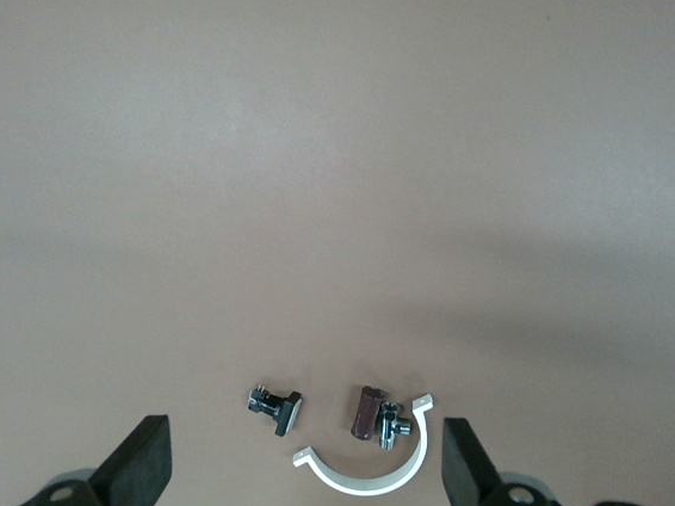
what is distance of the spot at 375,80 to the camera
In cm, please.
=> 53 cm
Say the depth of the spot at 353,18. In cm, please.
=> 53 cm
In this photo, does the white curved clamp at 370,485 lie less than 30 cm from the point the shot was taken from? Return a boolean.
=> False
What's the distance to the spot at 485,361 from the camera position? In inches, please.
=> 23 in
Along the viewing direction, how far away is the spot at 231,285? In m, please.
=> 0.58 m
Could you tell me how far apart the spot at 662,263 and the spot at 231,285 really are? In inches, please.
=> 20 in
